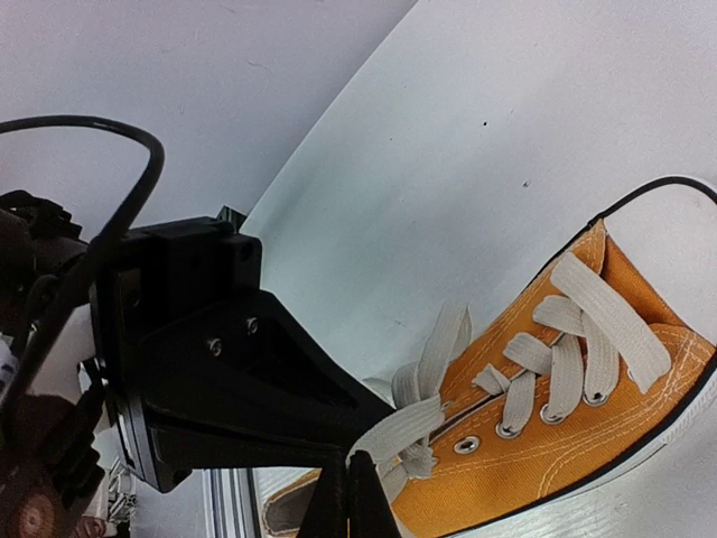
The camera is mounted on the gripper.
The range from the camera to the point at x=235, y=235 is 14.6 cm.
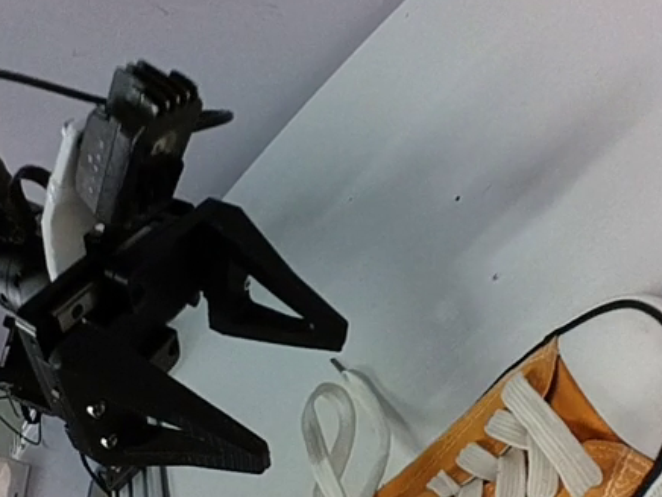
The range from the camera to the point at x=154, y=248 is 20.8 cm.
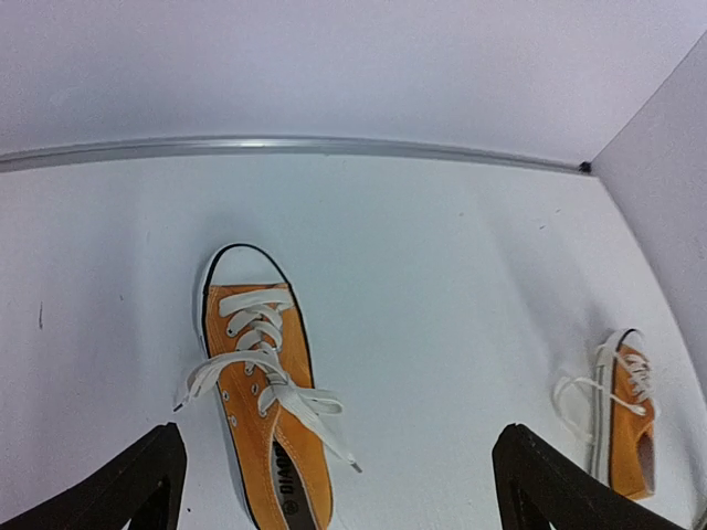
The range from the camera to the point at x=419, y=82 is 45.7 cm.
